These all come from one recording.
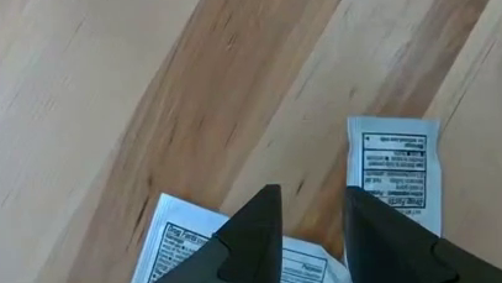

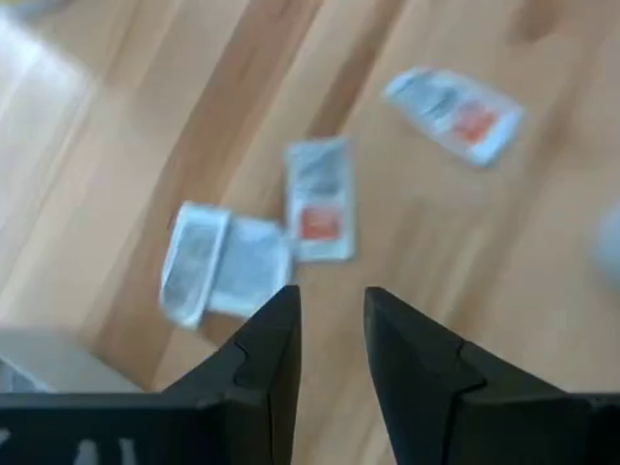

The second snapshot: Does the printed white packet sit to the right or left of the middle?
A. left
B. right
A
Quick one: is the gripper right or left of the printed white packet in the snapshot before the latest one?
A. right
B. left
B
